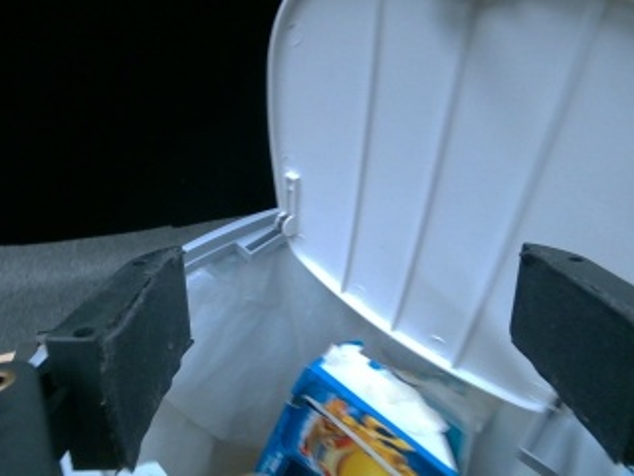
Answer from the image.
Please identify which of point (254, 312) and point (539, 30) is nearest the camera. point (539, 30)
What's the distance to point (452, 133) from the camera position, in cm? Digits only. 14.8
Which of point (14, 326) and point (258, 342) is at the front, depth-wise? point (258, 342)
